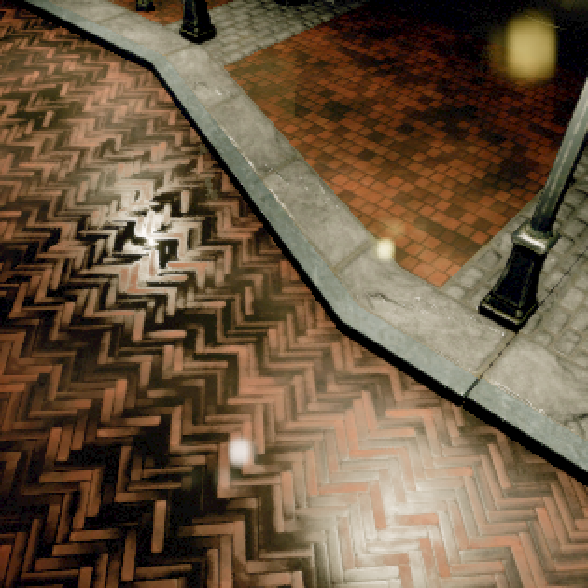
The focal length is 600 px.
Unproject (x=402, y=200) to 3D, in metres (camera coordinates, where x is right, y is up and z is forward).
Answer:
(1.14, 0.95, 6.26)

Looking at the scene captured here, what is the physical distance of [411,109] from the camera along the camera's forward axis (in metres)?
7.64

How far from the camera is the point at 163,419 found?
14.6 feet

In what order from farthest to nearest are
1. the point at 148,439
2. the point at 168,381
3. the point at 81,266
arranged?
the point at 81,266 → the point at 168,381 → the point at 148,439

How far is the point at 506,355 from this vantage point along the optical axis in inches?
187

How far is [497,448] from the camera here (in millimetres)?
4290

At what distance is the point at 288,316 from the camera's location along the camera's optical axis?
522 centimetres

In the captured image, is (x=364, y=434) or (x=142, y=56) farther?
(x=142, y=56)

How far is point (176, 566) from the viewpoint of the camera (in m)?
3.67

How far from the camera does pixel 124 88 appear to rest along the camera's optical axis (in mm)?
8071

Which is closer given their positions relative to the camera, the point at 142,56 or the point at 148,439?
the point at 148,439

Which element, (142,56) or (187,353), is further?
(142,56)

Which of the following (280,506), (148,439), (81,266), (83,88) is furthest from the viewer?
(83,88)

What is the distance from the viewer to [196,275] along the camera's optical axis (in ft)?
18.3

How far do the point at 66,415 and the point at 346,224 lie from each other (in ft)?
10.1

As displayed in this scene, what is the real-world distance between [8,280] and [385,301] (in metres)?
3.36

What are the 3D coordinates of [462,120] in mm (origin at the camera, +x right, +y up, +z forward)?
(2099, 2129, 7481)

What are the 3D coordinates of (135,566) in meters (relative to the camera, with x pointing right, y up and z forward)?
(-0.99, -1.71, 3.68)

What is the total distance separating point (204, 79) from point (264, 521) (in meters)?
6.00

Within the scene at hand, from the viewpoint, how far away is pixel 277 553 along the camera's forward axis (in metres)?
3.73

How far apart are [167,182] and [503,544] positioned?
15.9 feet

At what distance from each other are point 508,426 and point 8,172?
5.68 metres

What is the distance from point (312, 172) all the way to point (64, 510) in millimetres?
4152
